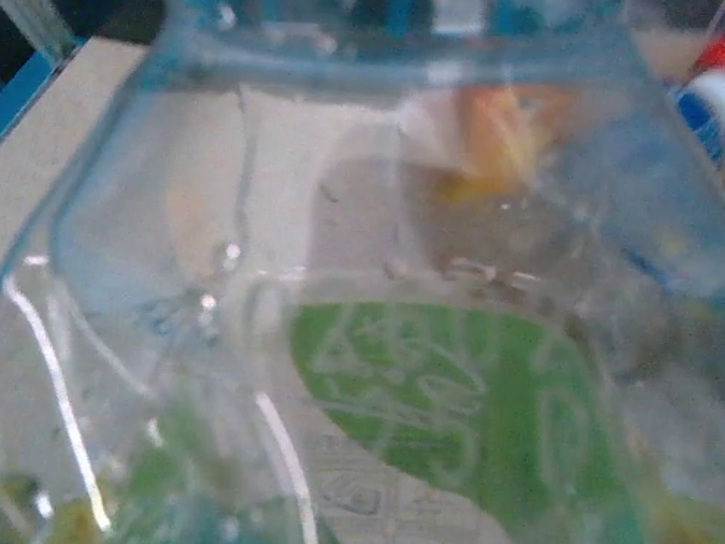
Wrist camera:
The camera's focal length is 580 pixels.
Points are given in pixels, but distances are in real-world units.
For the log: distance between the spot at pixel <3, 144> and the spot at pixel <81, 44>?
Roughly 19.7 centimetres.
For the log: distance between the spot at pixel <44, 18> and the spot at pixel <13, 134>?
Roughly 18.5 centimetres.
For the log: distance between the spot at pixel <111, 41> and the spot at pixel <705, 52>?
Roughly 74.2 centimetres.
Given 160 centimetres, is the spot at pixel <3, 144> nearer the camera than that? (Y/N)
Y
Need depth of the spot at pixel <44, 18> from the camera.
Roughly 78.9 centimetres.
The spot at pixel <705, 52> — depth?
Around 31.8 centimetres.
